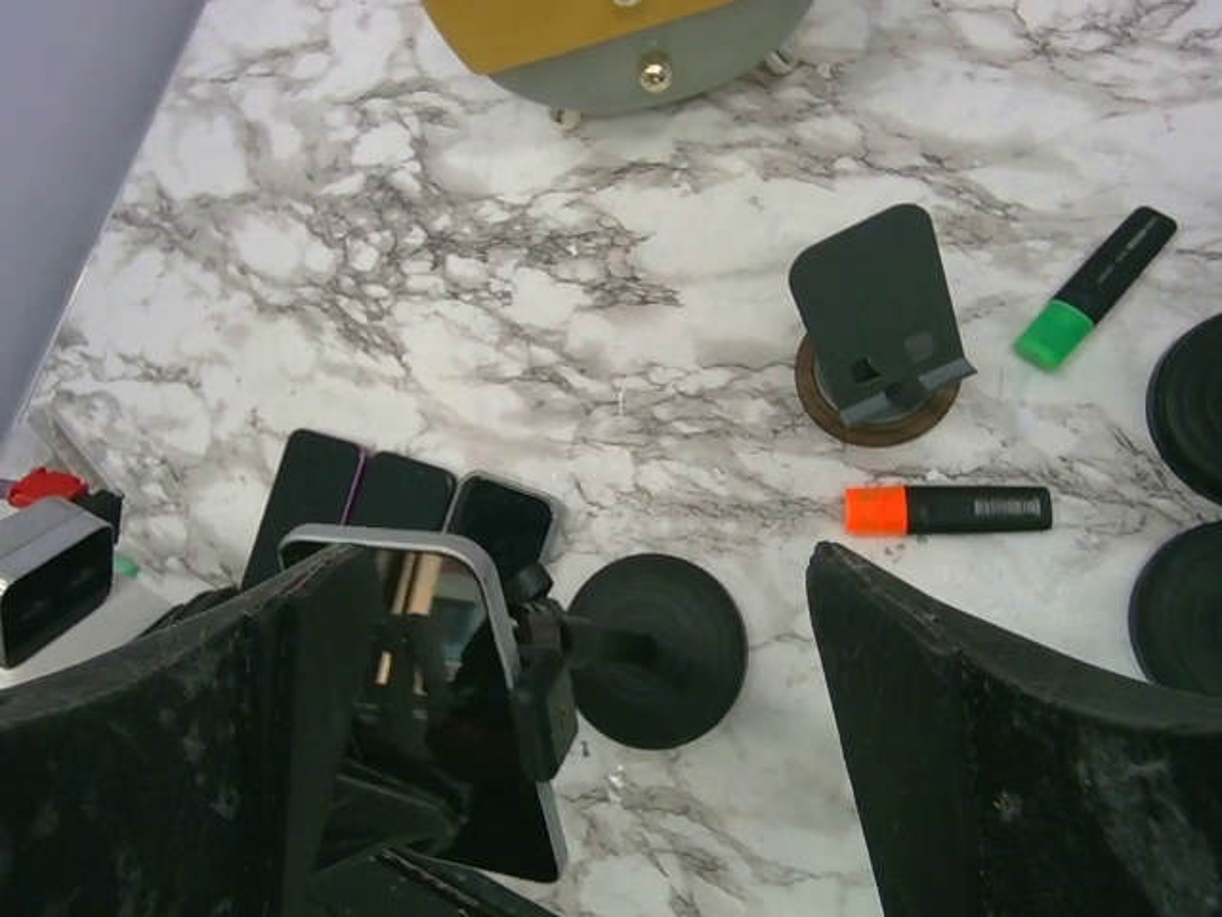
If a person described the phone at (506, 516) as being to the left of the brown disc here, did they get it right?
=> yes
If a bug swapped left and right in a detector, which object would it wrongly call the left one, the phone or the brown disc?
=> the brown disc
